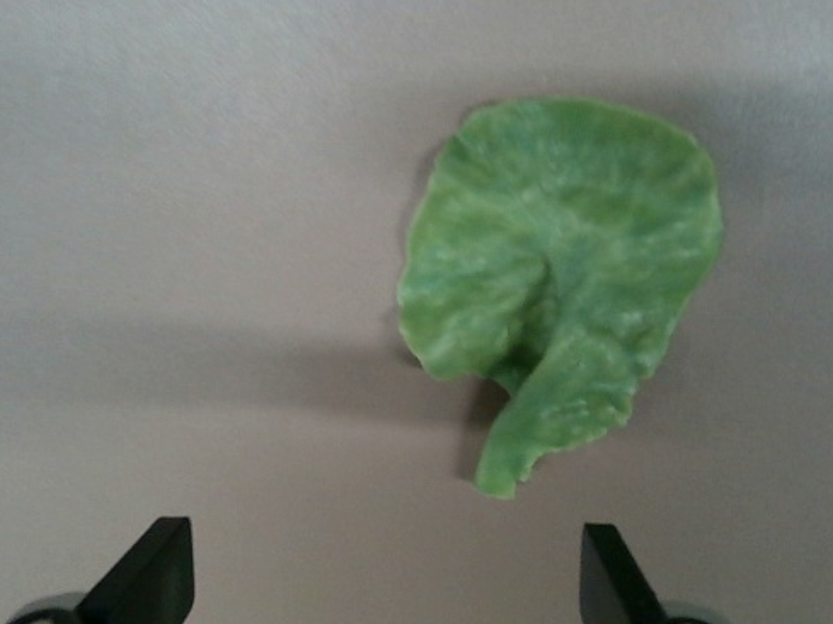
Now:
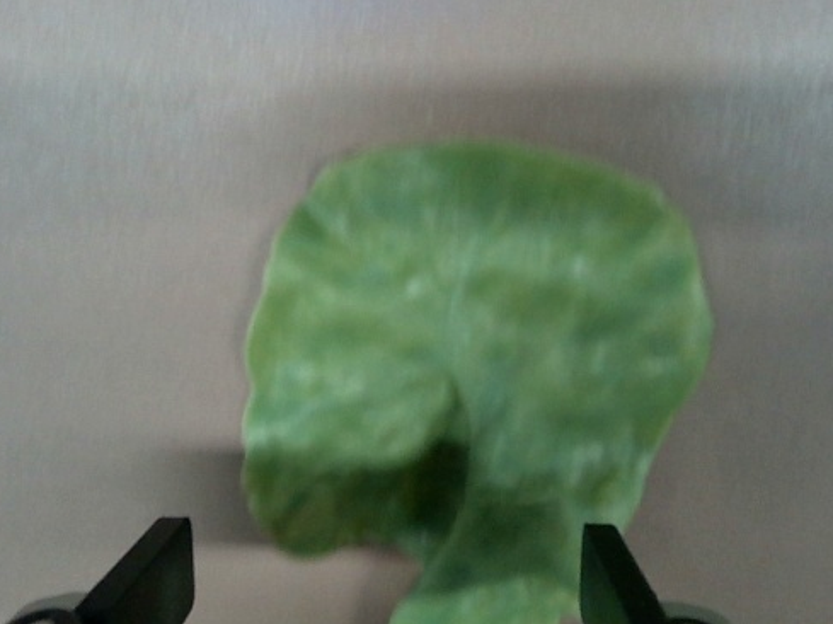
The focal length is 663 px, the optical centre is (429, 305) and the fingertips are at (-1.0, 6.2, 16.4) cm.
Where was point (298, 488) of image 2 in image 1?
[435, 331]
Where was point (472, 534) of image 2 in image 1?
[551, 367]
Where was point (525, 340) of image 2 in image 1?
[598, 233]
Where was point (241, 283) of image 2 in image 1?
[406, 188]
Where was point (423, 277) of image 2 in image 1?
[533, 188]
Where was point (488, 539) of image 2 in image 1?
[562, 370]
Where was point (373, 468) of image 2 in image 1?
[488, 318]
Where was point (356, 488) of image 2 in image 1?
[475, 332]
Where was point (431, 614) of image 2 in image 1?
[518, 424]
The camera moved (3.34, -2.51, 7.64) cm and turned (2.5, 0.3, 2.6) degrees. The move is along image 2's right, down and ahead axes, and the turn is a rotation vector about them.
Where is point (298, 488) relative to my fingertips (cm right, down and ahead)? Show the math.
Same point in image 1: (435, 331)
Lens distortion: small
With the camera's turn undone = (435, 331) rotated by (-2.5, -0.3, -2.6) degrees = (433, 360)
Shift in x = 433 - 298 = 135 px
Pixels from centre = 433 - 429 = 4 px
Depth = (focal length * move right - pixels from centre * move ahead) / shift = (663 * 3.34 - 4 * 7.64) / 135 = (2214.42 - 30.56) / 135 = 2183.86 / 135 = 16.2 cm
Right of the camera = (x - centre x) * depth / focal length = (298 - 429) * 16.2 / 663 = -3.2 cm
Down from the camera = (y - centre y) * depth / focal length = (488 - 305) * 16.2 / 663 = 4.5 cm
From the fingertips = (right, down, depth) - fingertips = (-3.2, 4.5, 16.2) - (-1.0, 6.2, 16.4) = (-2.2, -1.7, -0.2) cm
Is that point where the fingertips would close? no
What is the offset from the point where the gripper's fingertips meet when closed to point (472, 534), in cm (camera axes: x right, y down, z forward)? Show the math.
Same point in image 1: (551, 367)
Lens distortion: small
With the camera's turn undone = (551, 367) rotated by (-2.5, -0.3, -2.6) degrees = (551, 391)
Shift in y = 391 - 534 = -143 px
Pixels from centre = 391 - 305 = 86 px
Depth = (focal length * move down - pixels from centre * move ahead) / shift = (663 * (-2.51) - 86 * 7.64) / (-143) = (-1664.13 - 657.04) / (-143) = -2321.17 / (-143) = 16.2 cm
Right of the camera = (x - centre x) * depth / focal length = (472 - 429) * 16.2 / 663 = 1.1 cm
Down from the camera = (y - centre y) * depth / focal length = (534 - 305) * 16.2 / 663 = 5.6 cm
From the fingertips = (right, down, depth) - fingertips = (1.1, 5.6, 16.2) - (-1.0, 6.2, 16.4) = (2.1, -0.6, -0.2) cm
Is that point where the fingertips would close? maybe
